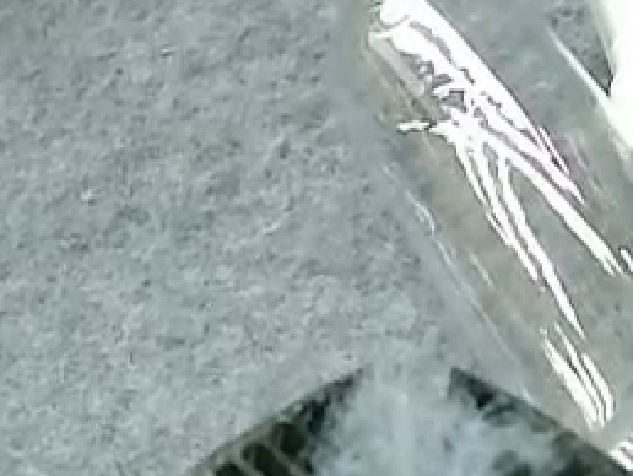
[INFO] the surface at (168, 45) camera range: 26 cm
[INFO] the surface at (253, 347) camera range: 22 cm
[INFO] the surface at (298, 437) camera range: 12 cm
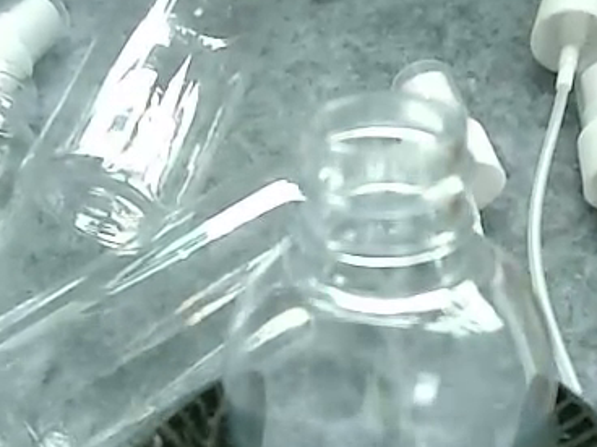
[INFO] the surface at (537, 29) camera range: 21 cm
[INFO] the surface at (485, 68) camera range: 23 cm
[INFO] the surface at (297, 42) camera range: 24 cm
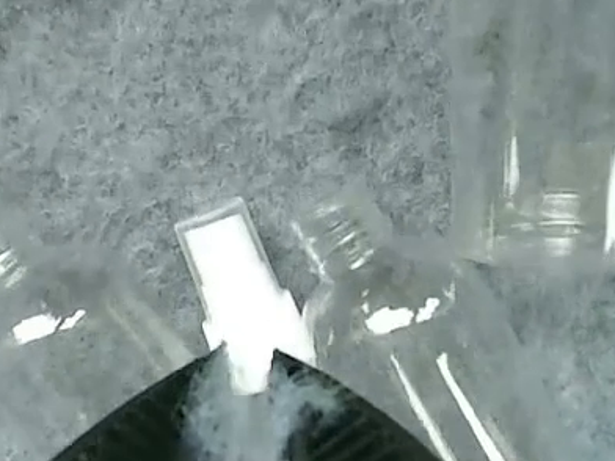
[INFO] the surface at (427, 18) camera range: 17 cm
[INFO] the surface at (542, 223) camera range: 18 cm
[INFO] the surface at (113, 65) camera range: 17 cm
